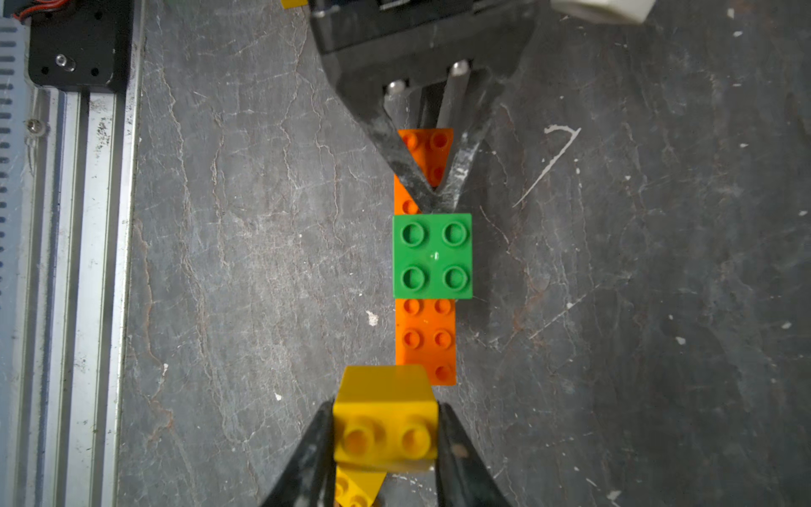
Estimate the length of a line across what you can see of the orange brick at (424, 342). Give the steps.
Actual span ≈ 3.0 cm
Opposite edges: (396, 342), (455, 342)
Apparent span = 455 − 396 = 59 px
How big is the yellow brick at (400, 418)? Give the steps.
Actual span ≈ 3.0 cm
Opposite edges: (334, 420), (437, 417)
Apparent span = √((437 − 334)² + (420 − 417)²) = 103 px
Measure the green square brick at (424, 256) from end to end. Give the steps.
Actual span ≈ 3.1 cm
Opposite edges: (393, 257), (472, 256)
Apparent span = √((472 − 393)² + (257 − 256)²) = 79 px
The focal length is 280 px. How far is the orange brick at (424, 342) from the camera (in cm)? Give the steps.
Distance = focal length × actual span / apparent span = 280 × 3.0 / 59 = 14.2 cm
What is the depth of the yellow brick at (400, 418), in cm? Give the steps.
Distance = focal length × actual span / apparent span = 280 × 3.0 / 103 = 8.2 cm
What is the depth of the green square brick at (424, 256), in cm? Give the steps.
Distance = focal length × actual span / apparent span = 280 × 3.1 / 79 = 11.0 cm
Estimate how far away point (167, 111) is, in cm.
21.8
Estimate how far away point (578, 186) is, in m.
0.202
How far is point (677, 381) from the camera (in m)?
0.198
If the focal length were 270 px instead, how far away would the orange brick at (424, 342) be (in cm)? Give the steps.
Distance = focal length × actual span / apparent span = 270 × 3.0 / 59 = 13.7 cm
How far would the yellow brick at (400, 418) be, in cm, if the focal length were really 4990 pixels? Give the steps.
Distance = focal length × actual span / apparent span = 4990 × 3.0 / 103 = 145.3 cm
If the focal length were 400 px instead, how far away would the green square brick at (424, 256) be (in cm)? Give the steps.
Distance = focal length × actual span / apparent span = 400 × 3.1 / 79 = 15.7 cm
